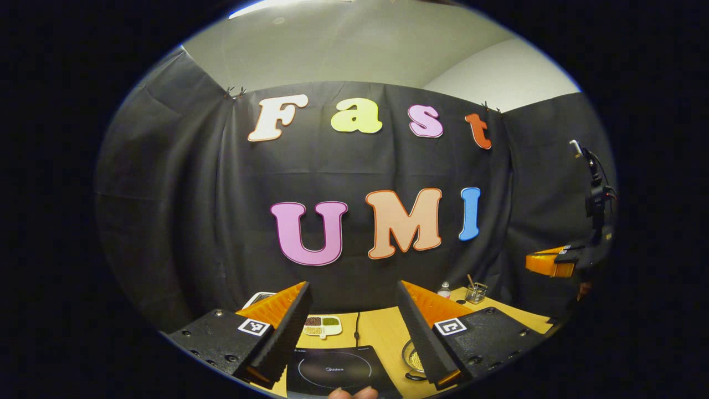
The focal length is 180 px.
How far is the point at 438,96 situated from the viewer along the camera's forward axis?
748mm

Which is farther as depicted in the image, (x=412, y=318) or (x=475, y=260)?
(x=475, y=260)

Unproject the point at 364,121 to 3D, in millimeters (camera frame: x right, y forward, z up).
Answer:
(42, 692, 399)

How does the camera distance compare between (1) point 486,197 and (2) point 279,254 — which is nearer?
(2) point 279,254

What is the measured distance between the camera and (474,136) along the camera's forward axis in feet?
2.44

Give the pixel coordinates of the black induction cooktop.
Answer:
(332,369)

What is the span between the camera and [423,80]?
4.724 ft

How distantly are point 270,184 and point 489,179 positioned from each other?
1.08 m

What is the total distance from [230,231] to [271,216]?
22.5 centimetres

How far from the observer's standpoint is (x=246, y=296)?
0.63m

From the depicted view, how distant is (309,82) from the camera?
707 mm

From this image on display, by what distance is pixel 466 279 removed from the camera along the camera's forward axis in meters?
0.75

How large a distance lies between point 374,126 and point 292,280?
824 millimetres

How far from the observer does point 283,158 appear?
0.66 metres

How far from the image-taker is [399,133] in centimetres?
70.3

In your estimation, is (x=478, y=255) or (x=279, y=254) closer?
(x=279, y=254)

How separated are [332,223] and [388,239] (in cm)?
22.9

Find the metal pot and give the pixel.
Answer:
(412,358)

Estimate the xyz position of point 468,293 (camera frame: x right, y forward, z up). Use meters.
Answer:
(0.531, 0.598, -0.484)
